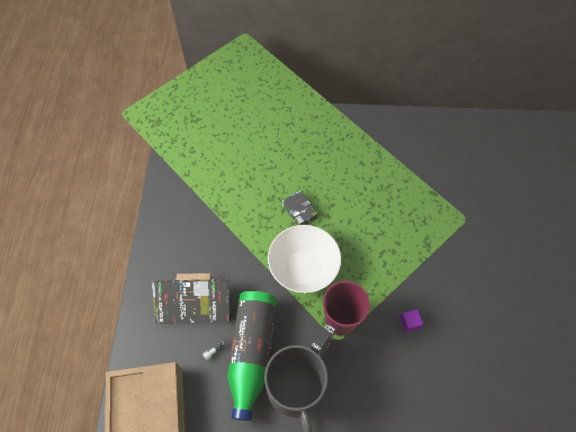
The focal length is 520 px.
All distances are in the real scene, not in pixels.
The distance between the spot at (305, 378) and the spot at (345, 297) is 5.7 inches.
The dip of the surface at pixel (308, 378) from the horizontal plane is 0°.
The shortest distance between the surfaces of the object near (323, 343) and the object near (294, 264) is 2.6 inches.
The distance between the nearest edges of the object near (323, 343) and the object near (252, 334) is 2.5 inches.
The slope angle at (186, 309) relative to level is 39°.
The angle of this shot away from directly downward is 27°.
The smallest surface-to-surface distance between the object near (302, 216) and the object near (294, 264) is 1.0 inches.
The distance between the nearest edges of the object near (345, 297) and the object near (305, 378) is 2.0 inches.
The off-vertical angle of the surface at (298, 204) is 90°.
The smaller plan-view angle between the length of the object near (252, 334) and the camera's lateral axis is 84°.
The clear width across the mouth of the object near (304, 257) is 4.7 inches.
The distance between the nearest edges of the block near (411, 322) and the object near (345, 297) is 2.9 inches.
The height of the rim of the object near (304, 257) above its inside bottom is 1.8 inches.
